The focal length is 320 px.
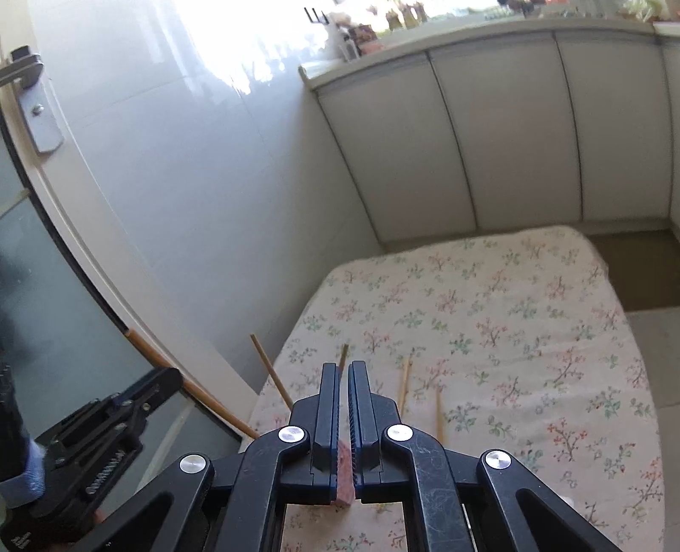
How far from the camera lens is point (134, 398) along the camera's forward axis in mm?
163

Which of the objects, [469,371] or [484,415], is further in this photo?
[469,371]

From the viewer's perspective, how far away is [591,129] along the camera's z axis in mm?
644

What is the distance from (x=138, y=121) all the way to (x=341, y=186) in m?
0.70

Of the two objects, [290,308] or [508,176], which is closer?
[290,308]

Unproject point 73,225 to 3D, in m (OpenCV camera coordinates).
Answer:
(-0.309, -0.070, 0.263)

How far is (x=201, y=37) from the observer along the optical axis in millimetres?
524

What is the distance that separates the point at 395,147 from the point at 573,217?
0.66m

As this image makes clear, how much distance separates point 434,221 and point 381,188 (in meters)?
0.23

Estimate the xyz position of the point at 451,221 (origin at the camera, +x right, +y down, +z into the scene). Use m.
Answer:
(0.388, -0.230, 1.066)

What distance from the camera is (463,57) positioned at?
0.68 meters

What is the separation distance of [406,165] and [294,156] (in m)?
0.39

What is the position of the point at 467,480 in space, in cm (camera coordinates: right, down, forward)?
(2.6, 4.0, 5.2)

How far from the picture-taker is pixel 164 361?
19.4cm

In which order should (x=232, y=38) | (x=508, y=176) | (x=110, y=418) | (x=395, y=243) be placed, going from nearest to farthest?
(x=110, y=418) < (x=232, y=38) < (x=508, y=176) < (x=395, y=243)

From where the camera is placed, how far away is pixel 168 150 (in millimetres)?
498

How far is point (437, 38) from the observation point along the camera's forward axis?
65.9 centimetres

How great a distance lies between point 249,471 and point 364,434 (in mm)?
27

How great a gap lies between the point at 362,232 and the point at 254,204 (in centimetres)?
52.3

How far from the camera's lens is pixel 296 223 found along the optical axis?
2.697 feet

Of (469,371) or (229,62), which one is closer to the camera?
(469,371)

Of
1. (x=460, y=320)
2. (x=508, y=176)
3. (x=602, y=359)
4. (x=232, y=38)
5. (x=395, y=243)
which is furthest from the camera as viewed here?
(x=395, y=243)

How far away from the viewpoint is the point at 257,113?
70.1 centimetres
